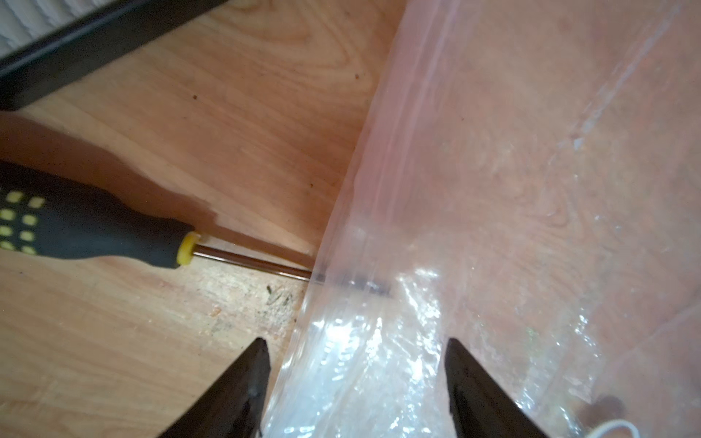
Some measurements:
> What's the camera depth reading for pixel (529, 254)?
Around 14.5 cm.
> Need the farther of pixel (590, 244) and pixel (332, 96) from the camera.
I'd go with pixel (590, 244).
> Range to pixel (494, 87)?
About 12.1 cm.
